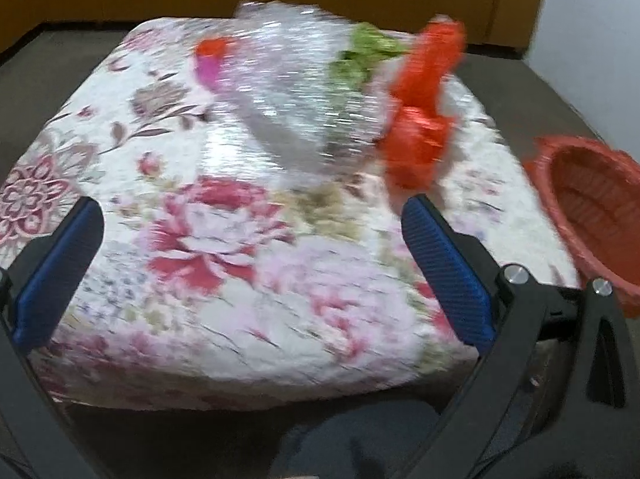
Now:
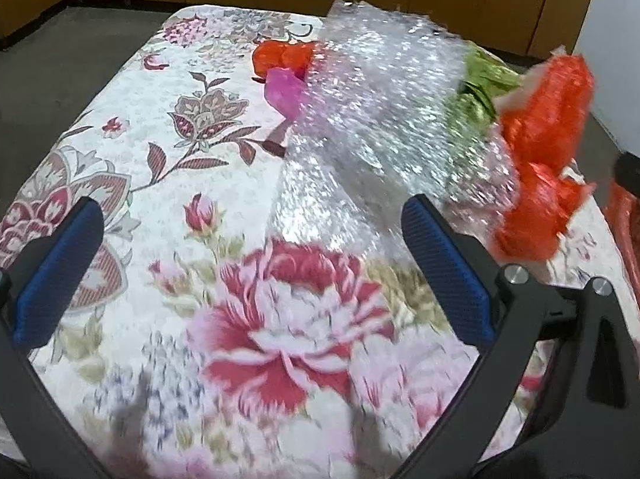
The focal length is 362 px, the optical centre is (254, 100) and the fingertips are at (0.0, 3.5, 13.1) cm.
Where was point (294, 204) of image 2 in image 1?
[216, 151]
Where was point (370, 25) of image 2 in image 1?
[272, 17]
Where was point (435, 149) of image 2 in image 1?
[318, 101]
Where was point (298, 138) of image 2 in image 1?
[217, 104]
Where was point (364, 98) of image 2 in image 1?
[264, 70]
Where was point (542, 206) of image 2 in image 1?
[410, 137]
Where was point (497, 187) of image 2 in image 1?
[371, 126]
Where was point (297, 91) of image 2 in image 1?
[216, 71]
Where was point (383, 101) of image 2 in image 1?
[278, 71]
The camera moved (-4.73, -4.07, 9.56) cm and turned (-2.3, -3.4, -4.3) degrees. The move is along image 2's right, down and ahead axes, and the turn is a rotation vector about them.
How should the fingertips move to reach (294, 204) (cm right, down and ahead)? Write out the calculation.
Same point in image 1: (216, 151)
Lens distortion: small
Corrected for the turn = (216, 151) rotated by (2.3, 3.4, 4.3) degrees = (235, 134)
Disparity in y = 134 - 204 = -70 px
Pixels from centre = 134 - 100 = 34 px
Depth = (focal length * move down - pixels from centre * move ahead) / disparity = (362 * (-4.07) - 34 * 9.56) / (-70) = (-1473.34 - 325.04) / (-70) = -1798.38 / (-70) = 25.7 cm
Right of the camera ≈ 3.0 cm
Down from the camera ≈ 7.7 cm
Offset = (right, down, depth) - fingertips = (3.0, 7.7, 25.7) - (0.0, 3.5, 13.1) = (3.0, 4.2, 12.6) cm
Between the fingers? no
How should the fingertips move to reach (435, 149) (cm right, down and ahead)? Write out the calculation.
Same point in image 1: (318, 101)
Lens distortion: too large to triangulate
Depth ≈ 22.3 cm
Right of the camera ≈ 12.4 cm
Down from the camera ≈ 3.4 cm
Offset = (right, down, depth) - fingertips = (12.4, 3.4, 22.3) - (0.0, 3.5, 13.1) = (12.4, -0.1, 9.2) cm
Between the fingers? no
